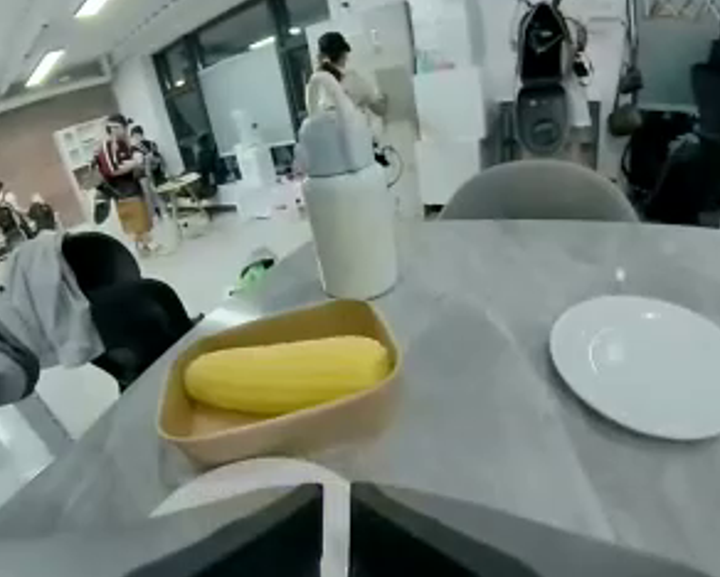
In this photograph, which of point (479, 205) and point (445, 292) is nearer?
point (445, 292)

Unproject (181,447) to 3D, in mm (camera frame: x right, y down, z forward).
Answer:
(-109, 97, 201)

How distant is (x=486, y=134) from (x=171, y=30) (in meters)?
4.286

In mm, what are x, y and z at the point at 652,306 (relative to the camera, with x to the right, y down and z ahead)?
(264, 14, 291)

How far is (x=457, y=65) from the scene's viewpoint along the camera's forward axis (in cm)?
251.2

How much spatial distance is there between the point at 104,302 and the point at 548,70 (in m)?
2.387

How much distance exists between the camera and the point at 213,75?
416.1cm

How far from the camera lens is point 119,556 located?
16.4 centimetres

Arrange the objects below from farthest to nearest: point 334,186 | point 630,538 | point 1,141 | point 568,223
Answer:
point 1,141 > point 568,223 > point 334,186 > point 630,538

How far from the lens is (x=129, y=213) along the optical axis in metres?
3.546

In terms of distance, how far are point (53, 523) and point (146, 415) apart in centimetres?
11.5

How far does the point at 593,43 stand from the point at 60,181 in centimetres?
594.1

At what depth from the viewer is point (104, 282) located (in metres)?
0.720

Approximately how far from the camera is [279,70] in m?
3.738

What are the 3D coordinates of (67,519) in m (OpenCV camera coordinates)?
(-0.204, 0.162, 0.189)

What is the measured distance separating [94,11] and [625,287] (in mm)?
4075

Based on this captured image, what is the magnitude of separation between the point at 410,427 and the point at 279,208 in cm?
413.0

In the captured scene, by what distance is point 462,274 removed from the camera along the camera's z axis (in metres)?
0.401

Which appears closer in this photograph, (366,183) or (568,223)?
(366,183)

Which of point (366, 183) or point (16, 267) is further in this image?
point (16, 267)

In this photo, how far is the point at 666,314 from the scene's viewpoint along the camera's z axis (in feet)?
0.927

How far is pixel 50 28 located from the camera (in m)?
2.658

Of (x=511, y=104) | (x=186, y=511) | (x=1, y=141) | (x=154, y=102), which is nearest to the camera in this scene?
(x=186, y=511)
